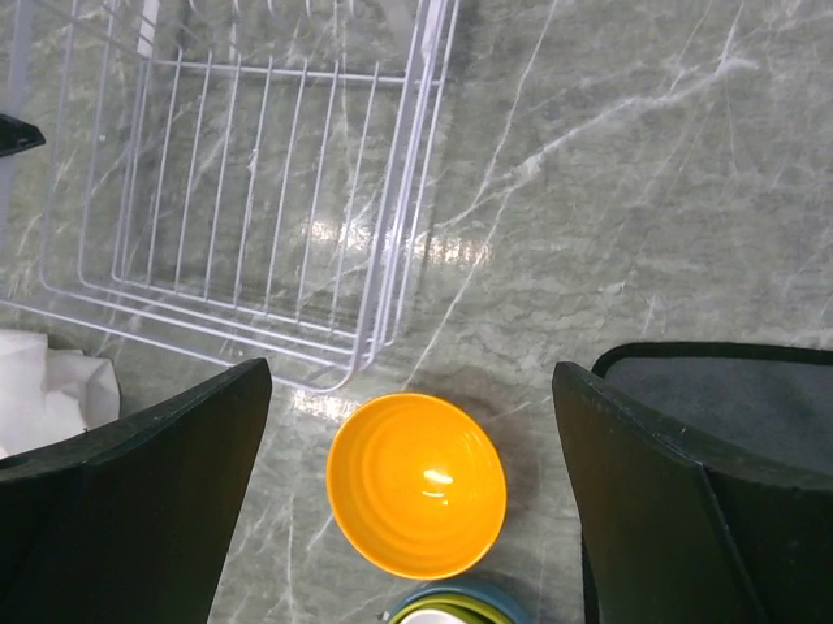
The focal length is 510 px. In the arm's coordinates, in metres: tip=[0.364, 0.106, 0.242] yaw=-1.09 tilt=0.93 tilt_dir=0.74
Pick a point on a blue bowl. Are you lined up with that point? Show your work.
Blue bowl: at (475, 588)
Going straight down, the gripper lands at: (525, 339)
Gap right in the image ≈ -0.027 m
Gap up in the image ≈ -0.167 m
Image right, in the arm's axes = (cos(yaw), sin(yaw)) = (cos(-1.09), sin(-1.09)) = (0.462, -0.887)
Image up, in the arm's axes = (-sin(yaw), cos(yaw)) = (0.887, 0.462)
Move = gap right * image right + gap up * image up = -0.027 * (0.462, -0.887) + (-0.167) * (0.887, 0.462) = (-0.161, -0.053) m
New position = tip + move = (0.364, 0.106) + (-0.161, -0.053) = (0.203, 0.053) m
Length of the move = sqrt((-0.161)^2 + (-0.053)^2) = 0.169 m
Lined up (within 0.02 m)? 0.169 >= 0.02, so no
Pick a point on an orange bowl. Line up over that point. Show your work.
Orange bowl: at (414, 471)
Going straight down, the gripper lands at: (525, 339)
Gap right in the image ≈ -0.080 m
Gap up in the image ≈ -0.098 m
Image right, in the arm's axes = (cos(yaw), sin(yaw)) = (cos(-1.09), sin(-1.09)) = (0.462, -0.887)
Image up, in the arm's axes = (-sin(yaw), cos(yaw)) = (0.887, 0.462)
Move = gap right * image right + gap up * image up = -0.080 * (0.462, -0.887) + (-0.098) * (0.887, 0.462) = (-0.124, 0.026) m
New position = tip + move = (0.364, 0.106) + (-0.124, 0.026) = (0.240, 0.132) m
Length of the move = sqrt((-0.124)^2 + 0.026^2) = 0.127 m
Lined up before moving (within 0.02 m)? 0.127 >= 0.02, so no
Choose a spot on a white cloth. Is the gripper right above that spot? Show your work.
White cloth: at (59, 395)
Going straight down, the gripper lands at: (525, 339)
Gap right in the image ≈ -0.390 m
Gap up in the image ≈ -0.054 m
Image right, in the arm's axes = (cos(yaw), sin(yaw)) = (cos(-1.09), sin(-1.09)) = (0.462, -0.887)
Image up, in the arm's axes = (-sin(yaw), cos(yaw)) = (0.887, 0.462)
Move = gap right * image right + gap up * image up = -0.390 * (0.462, -0.887) + (-0.054) * (0.887, 0.462) = (-0.228, 0.321) m
New position = tip + move = (0.364, 0.106) + (-0.228, 0.321) = (0.136, 0.427) m
Length of the move = sqrt((-0.228)^2 + 0.321^2) = 0.394 m
Lined up (within 0.02 m)? 0.394 >= 0.02, so no
